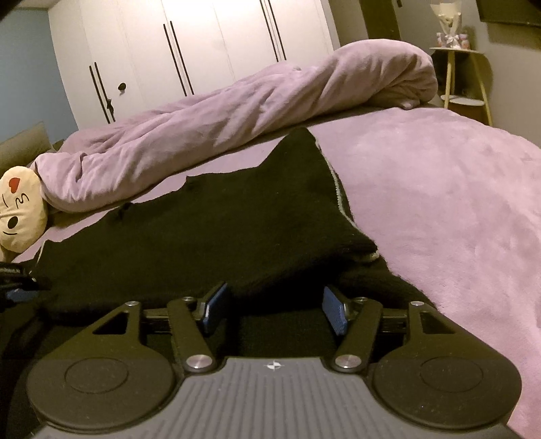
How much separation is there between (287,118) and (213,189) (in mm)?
279

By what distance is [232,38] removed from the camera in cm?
155.4

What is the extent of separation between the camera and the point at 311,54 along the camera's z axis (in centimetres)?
165.9

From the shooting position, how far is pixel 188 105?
0.96m

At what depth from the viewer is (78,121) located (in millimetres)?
1742

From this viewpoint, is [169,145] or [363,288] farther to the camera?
[169,145]

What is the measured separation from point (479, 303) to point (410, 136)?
1.026ft

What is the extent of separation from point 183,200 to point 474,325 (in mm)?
356

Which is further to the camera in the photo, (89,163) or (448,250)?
(89,163)

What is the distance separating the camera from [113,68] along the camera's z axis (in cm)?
154.1

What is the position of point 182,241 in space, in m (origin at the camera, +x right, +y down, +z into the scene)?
(-0.086, 0.013, 0.225)

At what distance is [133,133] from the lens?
0.76 m

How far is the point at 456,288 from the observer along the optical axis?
0.13 metres

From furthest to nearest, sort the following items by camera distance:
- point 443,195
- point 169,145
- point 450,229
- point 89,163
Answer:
point 89,163
point 169,145
point 443,195
point 450,229

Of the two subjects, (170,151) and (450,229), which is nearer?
(450,229)

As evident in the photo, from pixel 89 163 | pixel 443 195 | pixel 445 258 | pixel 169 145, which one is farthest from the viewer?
pixel 89 163

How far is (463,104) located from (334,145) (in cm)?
174.6

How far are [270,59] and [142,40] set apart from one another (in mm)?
1120

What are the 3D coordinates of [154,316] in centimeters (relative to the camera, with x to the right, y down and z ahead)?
(-4.5, 3.3, 8.4)

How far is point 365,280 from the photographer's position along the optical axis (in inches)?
4.96

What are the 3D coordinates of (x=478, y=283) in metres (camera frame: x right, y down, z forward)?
(0.136, 0.037, 0.123)

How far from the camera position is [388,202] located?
0.23 m

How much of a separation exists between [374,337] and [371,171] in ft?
0.83
